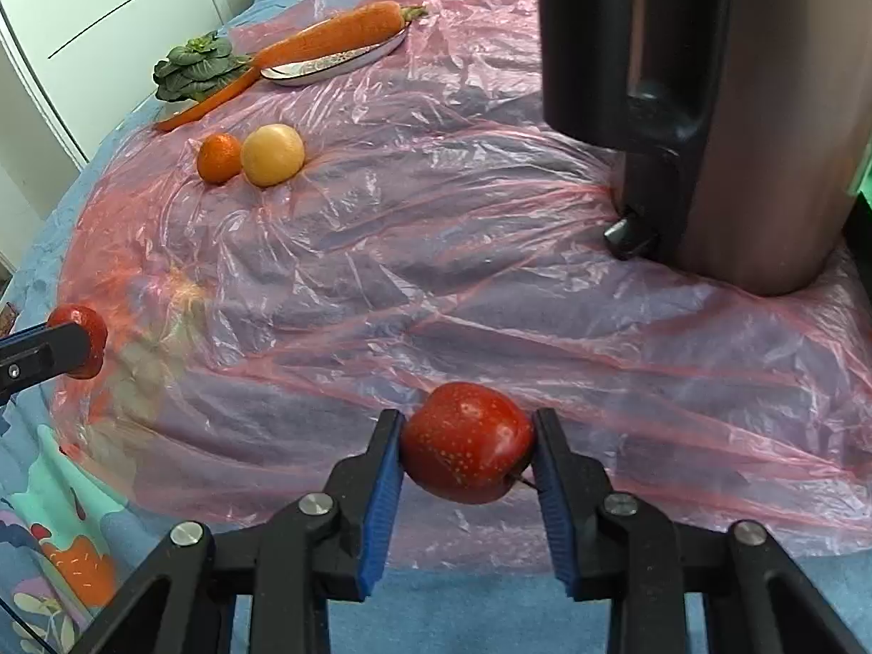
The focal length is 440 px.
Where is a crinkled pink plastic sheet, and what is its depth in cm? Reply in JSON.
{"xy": [433, 244], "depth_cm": 22.9}
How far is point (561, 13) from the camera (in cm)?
9.8
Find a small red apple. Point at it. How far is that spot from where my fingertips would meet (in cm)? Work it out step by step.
Where the fingertips would meet: pixel (469, 428), depth ≈ 12.9 cm
Small red apple: pixel (465, 447), depth ≈ 10.0 cm
Forward = object depth - fingertip depth = 10.0 - 12.9 = -2.9 cm
Right of the fingertips ≈ -0.1 cm
Down from the fingertips ≈ -0.4 cm
Distance = √(forward² + right² + down²) = √((-2.9)² + (-0.1)² + (-0.4)²) = 2.9 cm
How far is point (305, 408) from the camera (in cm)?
18.6
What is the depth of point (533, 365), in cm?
17.9
